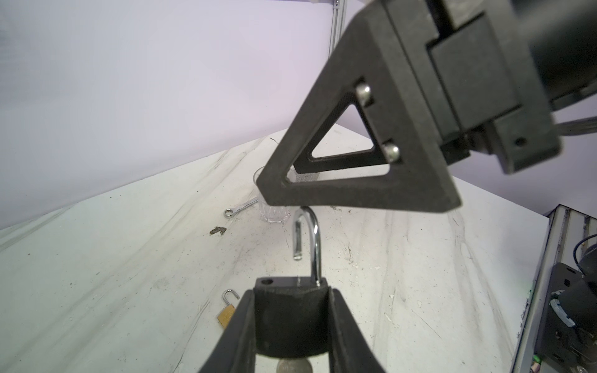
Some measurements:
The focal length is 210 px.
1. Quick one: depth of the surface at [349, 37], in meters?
0.066 meters
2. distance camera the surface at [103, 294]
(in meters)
0.327 meters
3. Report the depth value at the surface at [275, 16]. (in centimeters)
59.9 centimeters
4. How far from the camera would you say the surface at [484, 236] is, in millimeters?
426 millimeters
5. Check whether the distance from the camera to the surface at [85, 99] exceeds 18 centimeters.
Yes
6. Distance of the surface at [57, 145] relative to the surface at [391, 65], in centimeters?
64.2 centimeters
